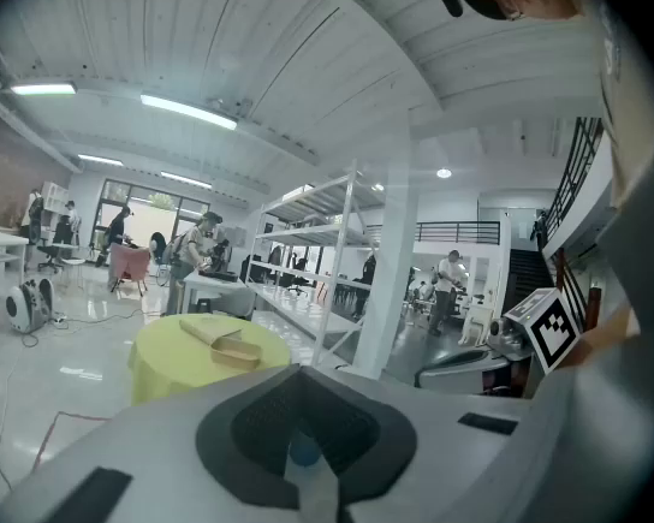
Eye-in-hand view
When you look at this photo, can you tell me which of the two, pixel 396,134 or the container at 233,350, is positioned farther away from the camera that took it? Pixel 396,134, by depth.
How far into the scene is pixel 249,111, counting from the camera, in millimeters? Its depth is about 1811 mm.
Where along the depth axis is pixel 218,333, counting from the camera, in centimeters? 56.7 cm or so.
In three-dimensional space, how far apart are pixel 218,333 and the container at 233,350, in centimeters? I'd say 8.7 cm.
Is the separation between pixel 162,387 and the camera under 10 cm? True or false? false
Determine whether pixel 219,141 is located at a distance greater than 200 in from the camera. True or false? false
